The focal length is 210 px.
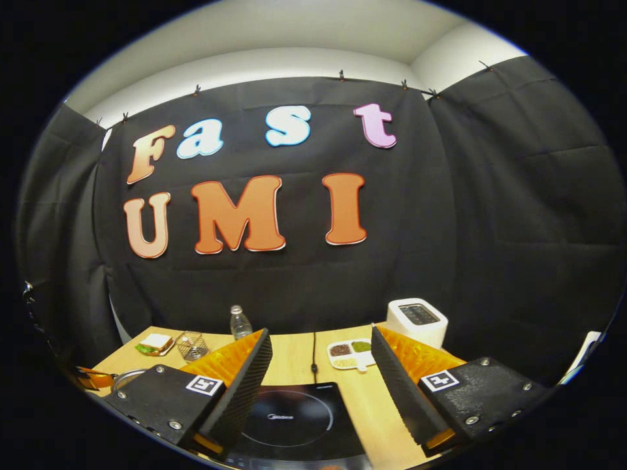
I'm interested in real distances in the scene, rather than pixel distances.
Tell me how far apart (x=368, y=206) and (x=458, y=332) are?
2.678 ft

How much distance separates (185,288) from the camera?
692 mm

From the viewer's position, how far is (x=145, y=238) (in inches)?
26.39

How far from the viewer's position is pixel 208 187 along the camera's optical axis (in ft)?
2.318

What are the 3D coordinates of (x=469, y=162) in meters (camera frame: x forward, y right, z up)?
(0.721, 0.731, 0.392)

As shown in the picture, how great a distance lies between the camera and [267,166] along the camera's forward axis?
737 mm

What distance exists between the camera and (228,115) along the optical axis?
0.725 m

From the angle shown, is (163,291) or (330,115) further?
(330,115)

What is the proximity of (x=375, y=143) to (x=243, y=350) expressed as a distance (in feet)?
2.998

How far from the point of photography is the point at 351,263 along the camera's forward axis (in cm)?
76.3

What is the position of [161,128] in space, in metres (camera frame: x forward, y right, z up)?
(0.680, -0.743, 0.597)

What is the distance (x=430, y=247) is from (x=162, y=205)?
3.753 ft

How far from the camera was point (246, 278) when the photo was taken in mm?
721

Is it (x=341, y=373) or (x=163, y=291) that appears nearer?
(x=341, y=373)

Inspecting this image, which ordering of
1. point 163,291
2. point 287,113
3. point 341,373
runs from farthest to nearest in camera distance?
point 287,113
point 163,291
point 341,373

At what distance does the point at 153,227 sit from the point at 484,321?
148.7 cm

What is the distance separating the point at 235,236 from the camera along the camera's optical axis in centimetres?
71.6

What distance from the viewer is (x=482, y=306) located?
2.089ft

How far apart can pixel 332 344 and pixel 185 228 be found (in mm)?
708

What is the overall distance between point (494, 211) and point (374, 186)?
1.804 ft

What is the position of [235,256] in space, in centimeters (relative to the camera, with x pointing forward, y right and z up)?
(71.8, -28.4, -8.6)

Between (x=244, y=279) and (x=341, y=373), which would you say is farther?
(x=244, y=279)

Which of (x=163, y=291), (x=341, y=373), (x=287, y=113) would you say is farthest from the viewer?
(x=287, y=113)
